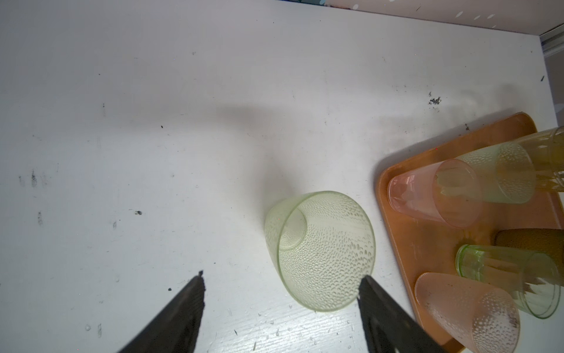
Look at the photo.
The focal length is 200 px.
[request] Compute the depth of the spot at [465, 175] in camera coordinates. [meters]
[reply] 0.237
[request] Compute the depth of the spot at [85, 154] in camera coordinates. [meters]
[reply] 0.208
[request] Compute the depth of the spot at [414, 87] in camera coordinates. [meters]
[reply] 0.331
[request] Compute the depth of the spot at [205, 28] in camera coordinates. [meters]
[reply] 0.253
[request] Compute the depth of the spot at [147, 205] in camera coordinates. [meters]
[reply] 0.217
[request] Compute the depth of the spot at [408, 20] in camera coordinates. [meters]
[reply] 0.344
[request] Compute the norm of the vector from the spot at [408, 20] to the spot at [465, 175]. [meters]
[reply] 0.272
